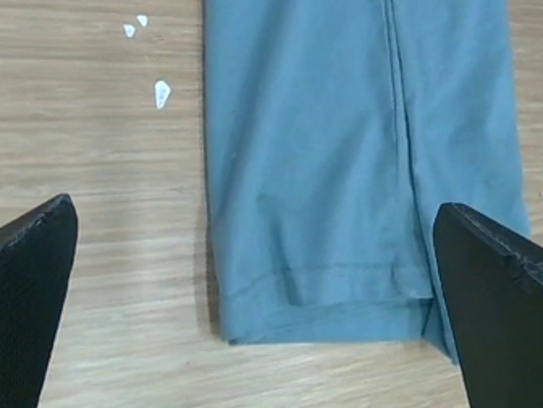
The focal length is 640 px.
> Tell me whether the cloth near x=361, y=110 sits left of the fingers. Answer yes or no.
no
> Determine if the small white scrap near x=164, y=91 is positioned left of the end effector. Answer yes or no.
yes
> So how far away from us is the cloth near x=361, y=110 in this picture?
16.7 in
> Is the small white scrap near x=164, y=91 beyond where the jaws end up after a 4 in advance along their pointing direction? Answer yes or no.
yes
